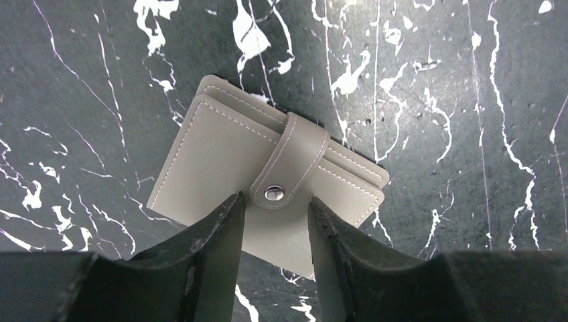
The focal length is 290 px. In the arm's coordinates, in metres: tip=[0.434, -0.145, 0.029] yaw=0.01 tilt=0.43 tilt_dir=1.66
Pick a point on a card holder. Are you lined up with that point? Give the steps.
Card holder: pixel (253, 150)
Going straight down, the gripper lands at: (274, 198)
Gap right in the picture: about -0.011 m
Gap up in the picture: about 0.026 m
Picture right, in the arm's axes = (cos(yaw), sin(yaw)) = (cos(0.01), sin(0.01)) = (1.000, 0.010)
Picture up, in the arm's axes = (-sin(yaw), cos(yaw)) = (-0.010, 1.000)
Move = gap right * picture right + gap up * picture up = -0.011 * (1.000, 0.010) + 0.026 * (-0.010, 1.000) = (-0.011, 0.026) m
Target = tip + move = (0.434, -0.145) + (-0.011, 0.026) = (0.423, -0.119) m
Distance to move = sqrt((-0.011)^2 + 0.026^2) = 0.028 m
Lined up (within 0.02 m)? 0.028 >= 0.02, so no
